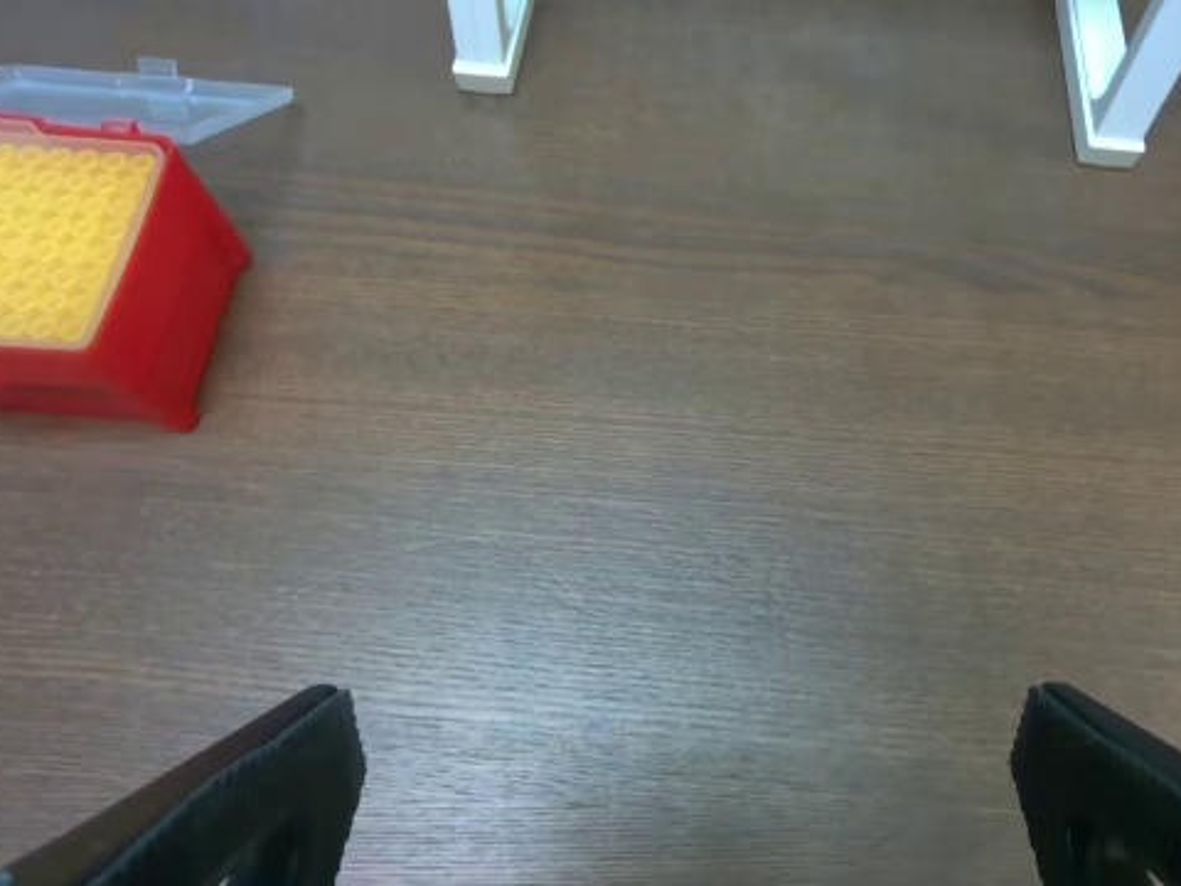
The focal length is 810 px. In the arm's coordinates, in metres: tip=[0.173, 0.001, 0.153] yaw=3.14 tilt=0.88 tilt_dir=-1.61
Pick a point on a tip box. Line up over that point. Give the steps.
Tip box: at (28, 235)
Where the gripper would land: (665, 746)
Offset right in the picture ≈ -0.209 m
Offset up in the picture ≈ 0.145 m
Picture right, in the arm's axes = (cos(yaw), sin(yaw)) = (cos(3.14), sin(3.14)) = (-1.000, 0.002)
Picture up, in the arm's axes = (-sin(yaw), cos(yaw)) = (-0.002, -1.000)
Move = offset right × picture right + offset up × picture up = -0.209 × (-1.000, 0.002) + 0.145 × (-0.002, -1.000) = (0.209, -0.145) m
Goal = tip + move = (0.173, 0.001) + (0.209, -0.145) = (0.382, -0.144) m
Distance to move = √(0.209² + (-0.145)²) = 0.254 m
Lined up before moving (within 0.02 m)? 0.254 ≥ 0.02, so no
